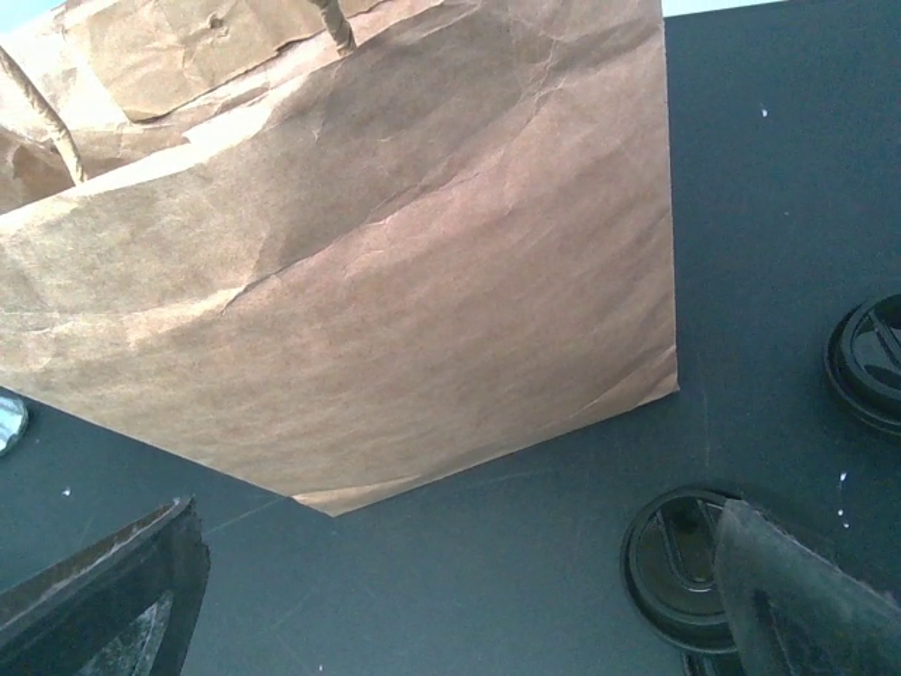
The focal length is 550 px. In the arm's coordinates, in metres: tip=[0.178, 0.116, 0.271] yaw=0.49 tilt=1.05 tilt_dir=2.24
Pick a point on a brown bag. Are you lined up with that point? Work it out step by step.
Brown bag: pixel (389, 275)
Spot straight below the gripper: (599, 639)
Gap right in the image ≈ -0.035 m
Gap up in the image ≈ 0.092 m
Image right, in the arm's axes = (cos(yaw), sin(yaw)) = (cos(0.49), sin(0.49)) = (0.882, 0.471)
Image up, in the arm's axes = (-sin(yaw), cos(yaw)) = (-0.471, 0.882)
Move = gap right · image right + gap up · image up = -0.035 · (0.882, 0.471) + 0.092 · (-0.471, 0.882) = (-0.074, 0.065) m
Goal = tip + move = (0.178, 0.116) + (-0.074, 0.065) = (0.104, 0.181) m
Length of the move = √((-0.074)² + 0.065²) = 0.098 m
Lined up (within 0.02 m)? 0.098 ≥ 0.02, so no
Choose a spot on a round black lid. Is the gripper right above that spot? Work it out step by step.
Round black lid: pixel (865, 341)
Spot straight below the gripper: (599, 639)
Gap right in the image ≈ 0.169 m
Gap up in the image ≈ 0.141 m
Image right, in the arm's axes = (cos(yaw), sin(yaw)) = (cos(0.49), sin(0.49)) = (0.882, 0.471)
Image up, in the arm's axes = (-sin(yaw), cos(yaw)) = (-0.471, 0.882)
Move = gap right · image right + gap up · image up = 0.169 · (0.882, 0.471) + 0.141 · (-0.471, 0.882) = (0.083, 0.204) m
Goal = tip + move = (0.178, 0.116) + (0.083, 0.204) = (0.261, 0.320) m
Length of the move = √(0.083² + 0.204²) = 0.220 m
Lined up (within 0.02 m)? 0.220 ≥ 0.02, so no
